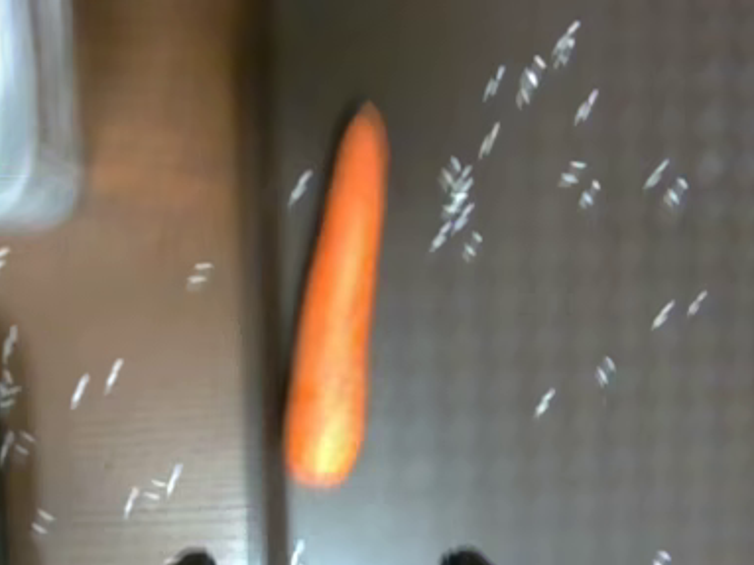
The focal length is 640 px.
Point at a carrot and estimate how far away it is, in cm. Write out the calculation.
Location: (327, 400)
Edge pixels: (319, 484), (352, 119)
Size in pixels = sqrt((352 - 319)^2 + (484 - 119)^2) = 366 px
Real size ≈ 13.9 cm
Depth = focal length * real size / size in pixels = 640 * 13.9 / 366 = 24.3 cm
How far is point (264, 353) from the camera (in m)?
0.25
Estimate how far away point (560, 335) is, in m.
0.26
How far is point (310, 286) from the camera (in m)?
0.24
